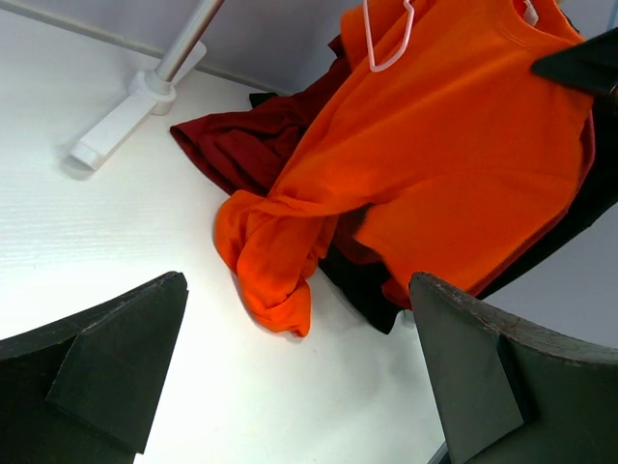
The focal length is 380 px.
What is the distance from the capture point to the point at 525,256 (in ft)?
1.534

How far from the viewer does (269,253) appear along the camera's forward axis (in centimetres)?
47.9

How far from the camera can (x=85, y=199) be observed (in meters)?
0.381

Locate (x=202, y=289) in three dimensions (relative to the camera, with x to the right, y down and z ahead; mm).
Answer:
(-121, 57, 417)

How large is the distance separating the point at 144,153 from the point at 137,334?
0.412m

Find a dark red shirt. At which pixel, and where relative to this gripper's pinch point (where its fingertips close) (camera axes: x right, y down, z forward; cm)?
[242,145], offset (-9.5, -15.1, 40.4)

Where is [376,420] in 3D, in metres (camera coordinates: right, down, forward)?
(0.083, 0.236, 0.484)

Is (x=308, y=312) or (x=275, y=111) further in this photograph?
(x=275, y=111)

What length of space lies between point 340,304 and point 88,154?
0.374m

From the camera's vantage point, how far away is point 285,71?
2.612 ft

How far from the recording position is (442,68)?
1.269 ft

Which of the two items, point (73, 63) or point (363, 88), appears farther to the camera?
point (73, 63)

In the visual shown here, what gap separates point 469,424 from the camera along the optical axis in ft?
0.317

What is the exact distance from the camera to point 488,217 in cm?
39.8

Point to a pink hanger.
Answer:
[383,68]

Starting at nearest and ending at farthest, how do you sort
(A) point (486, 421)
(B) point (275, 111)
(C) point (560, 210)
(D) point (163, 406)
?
(A) point (486, 421) → (D) point (163, 406) → (C) point (560, 210) → (B) point (275, 111)

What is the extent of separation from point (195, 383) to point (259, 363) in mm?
79

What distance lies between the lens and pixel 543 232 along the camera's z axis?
1.322 feet

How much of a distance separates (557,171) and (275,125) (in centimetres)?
41.8
